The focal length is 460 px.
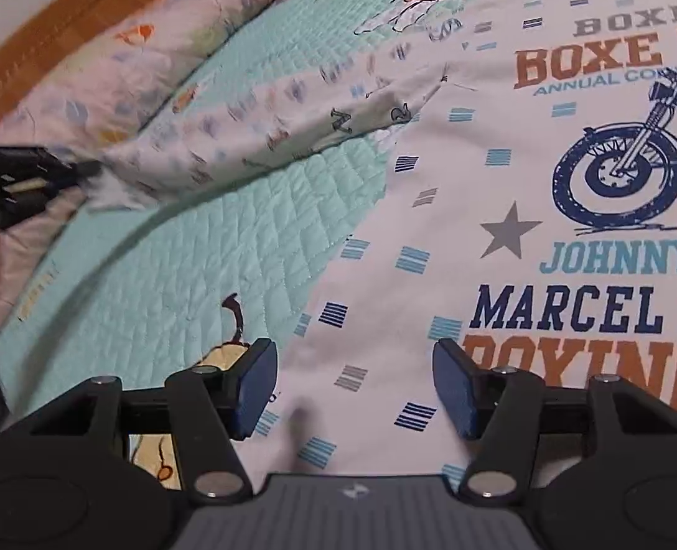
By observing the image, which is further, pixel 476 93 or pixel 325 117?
pixel 325 117

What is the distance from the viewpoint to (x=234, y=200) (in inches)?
13.85

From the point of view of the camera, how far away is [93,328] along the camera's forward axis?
37.3cm

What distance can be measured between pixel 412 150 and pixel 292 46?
0.47 m

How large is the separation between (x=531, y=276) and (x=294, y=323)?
0.372 ft

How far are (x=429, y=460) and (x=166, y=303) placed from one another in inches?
9.30

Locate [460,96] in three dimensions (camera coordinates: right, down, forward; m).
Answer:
(0.064, -0.093, 0.225)

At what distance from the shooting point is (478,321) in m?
0.15

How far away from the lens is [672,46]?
165 millimetres

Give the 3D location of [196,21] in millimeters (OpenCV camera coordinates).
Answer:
(-357, -613, 980)

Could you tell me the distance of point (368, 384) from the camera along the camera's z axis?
16.6cm

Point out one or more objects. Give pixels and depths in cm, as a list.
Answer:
- shirt [637, 182]: 14.2 cm
- wooden headboard [46, 27]: 116.7 cm

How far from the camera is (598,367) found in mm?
116

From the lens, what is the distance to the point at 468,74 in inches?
9.87

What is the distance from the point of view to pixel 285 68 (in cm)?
52.8

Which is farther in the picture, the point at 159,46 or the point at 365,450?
the point at 159,46

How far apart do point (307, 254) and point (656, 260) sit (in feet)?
0.56

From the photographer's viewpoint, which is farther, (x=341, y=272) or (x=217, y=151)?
(x=217, y=151)
